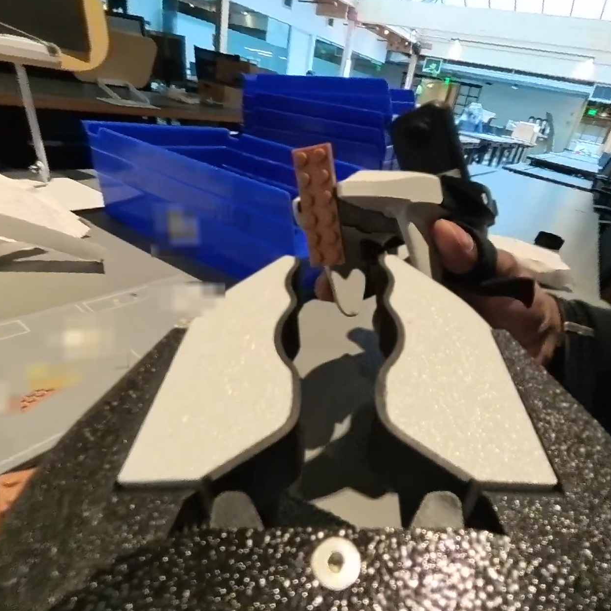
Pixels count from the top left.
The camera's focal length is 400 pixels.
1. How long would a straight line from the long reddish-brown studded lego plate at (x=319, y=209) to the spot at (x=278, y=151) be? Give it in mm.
Roughly 425 mm in a straight line.
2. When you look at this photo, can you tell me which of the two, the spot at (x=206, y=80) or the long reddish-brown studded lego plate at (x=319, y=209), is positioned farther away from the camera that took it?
The spot at (x=206, y=80) is the farther one.
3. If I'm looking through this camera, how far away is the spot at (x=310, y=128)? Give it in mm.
Approximately 704 mm.
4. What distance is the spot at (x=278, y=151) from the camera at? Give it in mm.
Its depth is about 546 mm.
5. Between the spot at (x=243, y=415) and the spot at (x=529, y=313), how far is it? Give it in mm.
It comes to 212 mm.
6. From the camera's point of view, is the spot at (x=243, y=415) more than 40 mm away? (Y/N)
Y
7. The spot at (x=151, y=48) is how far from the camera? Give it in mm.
The depth is 1839 mm.
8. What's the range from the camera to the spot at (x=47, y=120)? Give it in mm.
Depth: 1589 mm.
